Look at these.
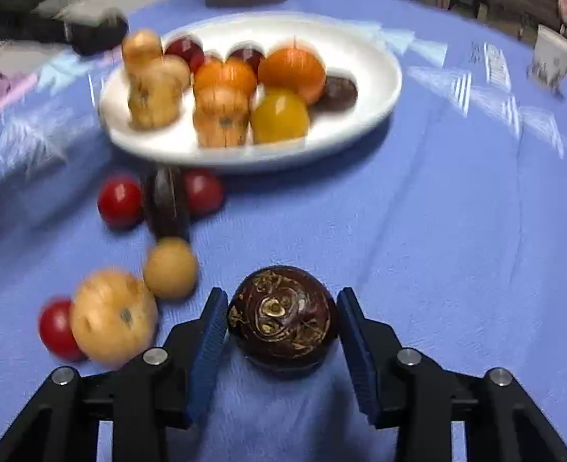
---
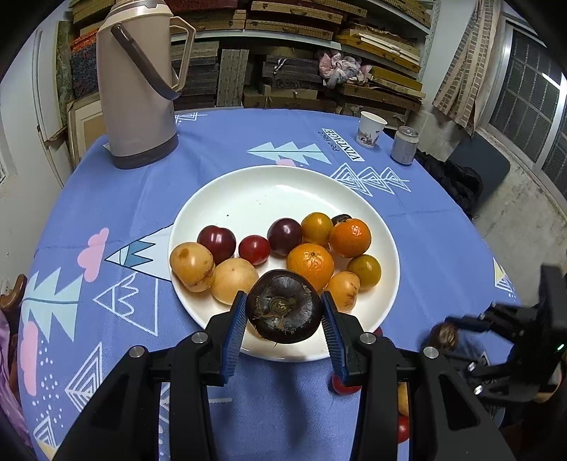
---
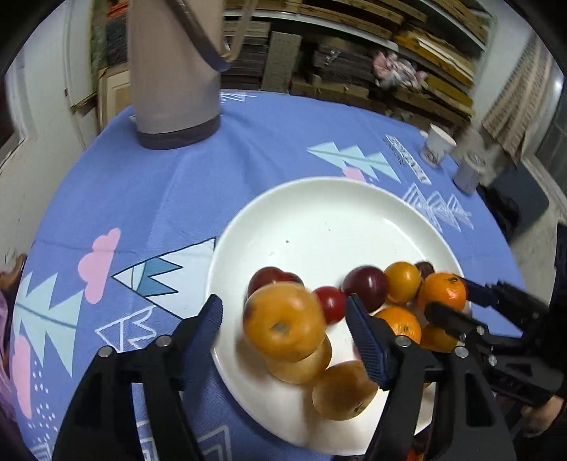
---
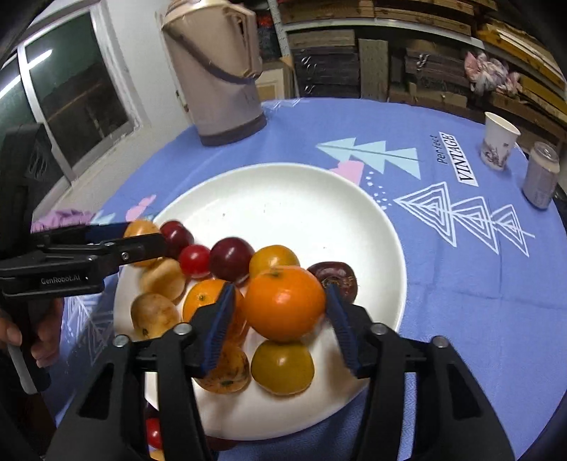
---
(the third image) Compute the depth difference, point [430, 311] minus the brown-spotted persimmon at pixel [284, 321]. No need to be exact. ~3 cm.
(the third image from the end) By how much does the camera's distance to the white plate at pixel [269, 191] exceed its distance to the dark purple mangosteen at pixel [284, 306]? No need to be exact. ~20 cm.
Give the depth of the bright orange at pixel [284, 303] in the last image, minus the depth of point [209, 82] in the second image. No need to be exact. -88 cm.
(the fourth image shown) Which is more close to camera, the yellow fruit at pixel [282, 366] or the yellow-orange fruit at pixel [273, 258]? The yellow fruit.
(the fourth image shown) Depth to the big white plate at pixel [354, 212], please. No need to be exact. ~18 cm.
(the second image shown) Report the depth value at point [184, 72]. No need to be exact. ~29 cm.
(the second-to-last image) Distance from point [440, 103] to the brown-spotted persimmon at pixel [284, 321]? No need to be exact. ~162 cm.
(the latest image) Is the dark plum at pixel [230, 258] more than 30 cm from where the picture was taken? No.
